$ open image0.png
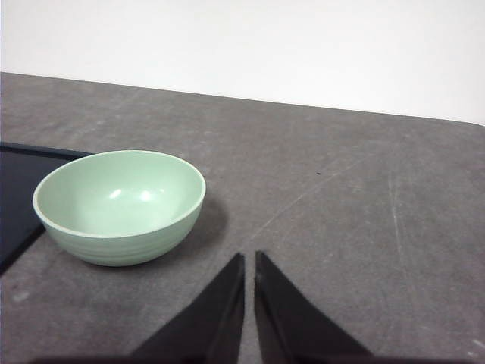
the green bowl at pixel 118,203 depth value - 35.6 cm.
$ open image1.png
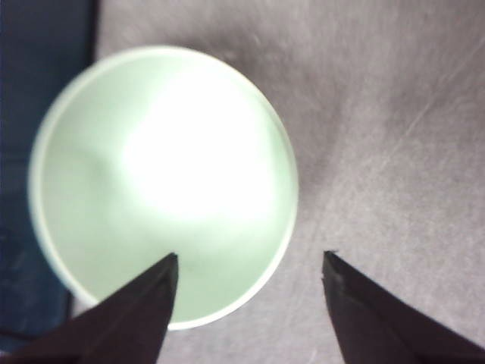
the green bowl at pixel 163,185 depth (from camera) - 22.7 cm.
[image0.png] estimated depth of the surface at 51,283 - 26.8 cm.
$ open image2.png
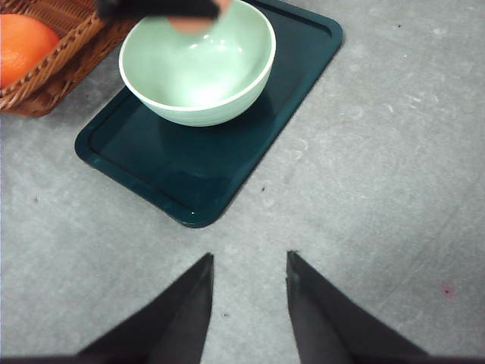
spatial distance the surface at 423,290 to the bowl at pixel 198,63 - 28.1 cm.
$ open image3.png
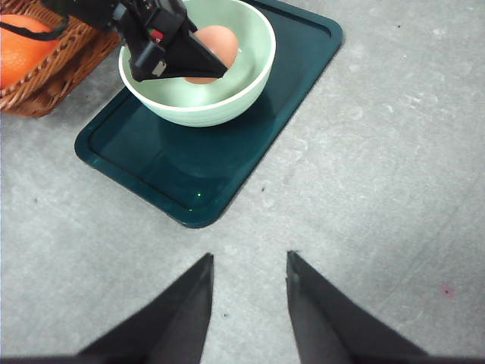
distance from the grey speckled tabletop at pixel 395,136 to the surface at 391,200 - 6.3 cm.
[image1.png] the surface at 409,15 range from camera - 19.4 cm.
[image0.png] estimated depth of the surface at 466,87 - 67.8 cm.
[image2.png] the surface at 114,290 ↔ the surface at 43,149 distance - 16.3 cm.
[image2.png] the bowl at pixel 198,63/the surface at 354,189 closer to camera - The surface at 354,189.
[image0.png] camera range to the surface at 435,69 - 66.6 cm.
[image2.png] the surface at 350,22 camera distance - 37.9 cm.
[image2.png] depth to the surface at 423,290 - 25.4 cm.
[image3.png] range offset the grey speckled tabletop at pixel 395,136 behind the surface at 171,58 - 4.4 cm.
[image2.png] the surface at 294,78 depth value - 34.6 cm.
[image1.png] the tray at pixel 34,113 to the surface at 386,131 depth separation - 3.7 cm.
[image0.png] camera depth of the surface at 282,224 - 36.0 cm.
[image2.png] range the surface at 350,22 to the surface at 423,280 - 27.7 cm.
